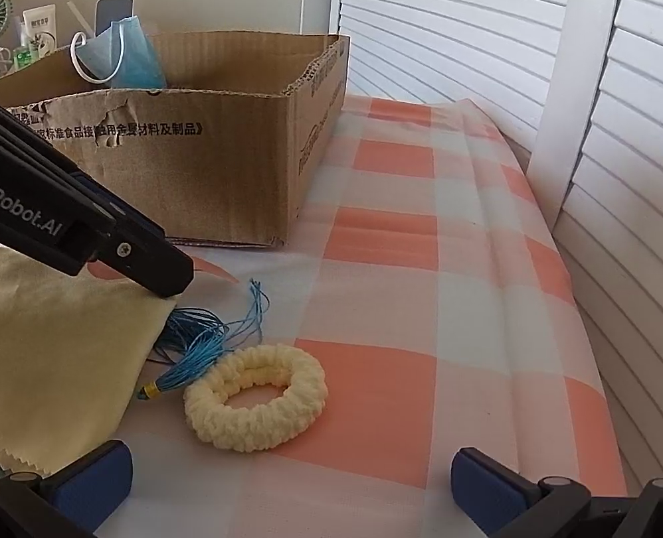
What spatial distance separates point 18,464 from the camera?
0.124 metres

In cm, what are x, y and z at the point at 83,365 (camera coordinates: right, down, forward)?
(-8.0, 2.9, 14.3)

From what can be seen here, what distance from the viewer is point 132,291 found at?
0.558ft

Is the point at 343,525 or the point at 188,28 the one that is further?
the point at 188,28

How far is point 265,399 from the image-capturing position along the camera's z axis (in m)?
0.160

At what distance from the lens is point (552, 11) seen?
0.364m

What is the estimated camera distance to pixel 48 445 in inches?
4.95

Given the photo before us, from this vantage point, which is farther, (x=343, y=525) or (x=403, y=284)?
(x=403, y=284)

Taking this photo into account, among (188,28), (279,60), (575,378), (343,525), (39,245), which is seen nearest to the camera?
(39,245)

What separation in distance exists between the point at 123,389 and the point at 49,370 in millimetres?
26

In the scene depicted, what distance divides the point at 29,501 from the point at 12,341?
0.088 meters

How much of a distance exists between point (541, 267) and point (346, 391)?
0.138m

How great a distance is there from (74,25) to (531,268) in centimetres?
98.0

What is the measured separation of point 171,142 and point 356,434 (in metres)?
0.141

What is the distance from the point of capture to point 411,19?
634 mm

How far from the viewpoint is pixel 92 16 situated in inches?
32.71

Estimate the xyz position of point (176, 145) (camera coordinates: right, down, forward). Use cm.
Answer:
(-6.5, -5.4, 20.2)

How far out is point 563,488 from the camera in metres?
0.089

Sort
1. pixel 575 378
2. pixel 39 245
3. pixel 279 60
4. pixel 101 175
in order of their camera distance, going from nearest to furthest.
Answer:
pixel 39 245 < pixel 575 378 < pixel 101 175 < pixel 279 60

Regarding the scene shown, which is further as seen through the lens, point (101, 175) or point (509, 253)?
point (509, 253)

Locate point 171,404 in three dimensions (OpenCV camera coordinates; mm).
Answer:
(-54, 45, 155)

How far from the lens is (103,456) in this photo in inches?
4.41

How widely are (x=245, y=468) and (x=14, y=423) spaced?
0.076 m
